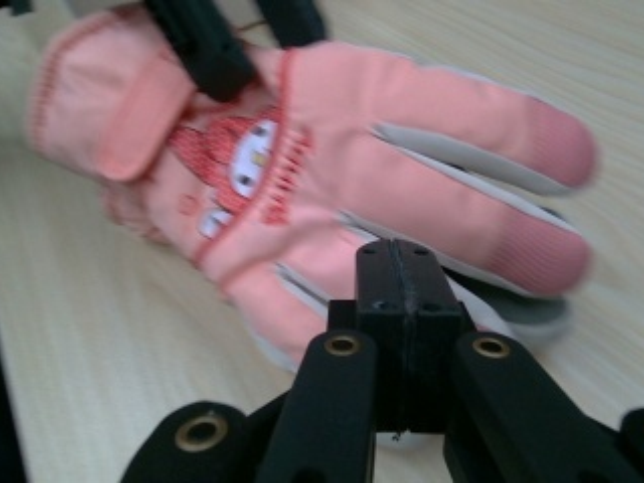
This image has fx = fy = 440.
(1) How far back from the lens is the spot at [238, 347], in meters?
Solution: 0.193 m.
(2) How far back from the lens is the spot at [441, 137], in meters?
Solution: 0.127 m.
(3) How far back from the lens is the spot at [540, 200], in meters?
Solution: 0.217 m.
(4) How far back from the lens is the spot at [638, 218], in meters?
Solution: 0.199 m.
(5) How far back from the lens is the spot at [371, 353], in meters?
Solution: 0.065 m.
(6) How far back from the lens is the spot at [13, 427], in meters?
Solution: 0.208 m.
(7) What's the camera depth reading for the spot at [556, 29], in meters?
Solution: 0.302 m.
